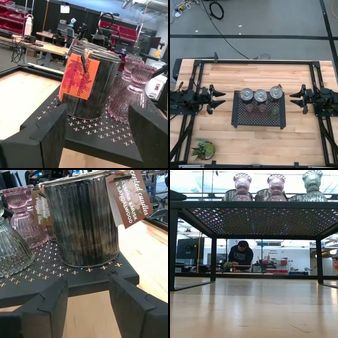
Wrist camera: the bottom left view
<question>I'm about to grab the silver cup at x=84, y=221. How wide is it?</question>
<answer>0.064 m.</answer>
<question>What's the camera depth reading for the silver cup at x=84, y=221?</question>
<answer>0.150 m.</answer>
